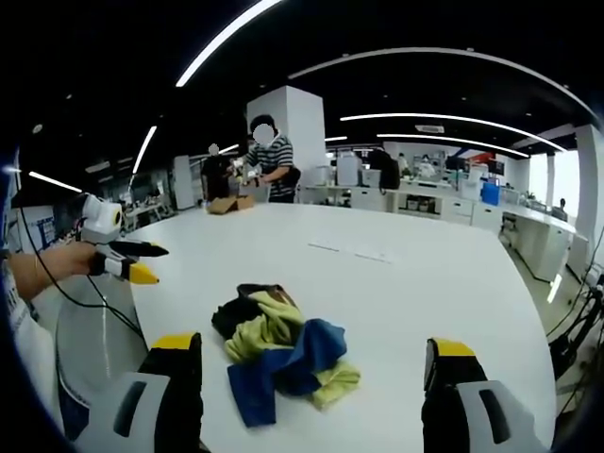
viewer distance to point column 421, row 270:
47.1 centimetres
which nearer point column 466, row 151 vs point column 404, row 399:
point column 404, row 399
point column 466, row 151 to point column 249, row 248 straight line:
649.8 centimetres
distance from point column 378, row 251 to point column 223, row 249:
54.4 centimetres
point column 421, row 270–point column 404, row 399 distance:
36.9 centimetres
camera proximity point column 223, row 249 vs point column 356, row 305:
point column 356, row 305
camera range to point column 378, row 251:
60.3 centimetres
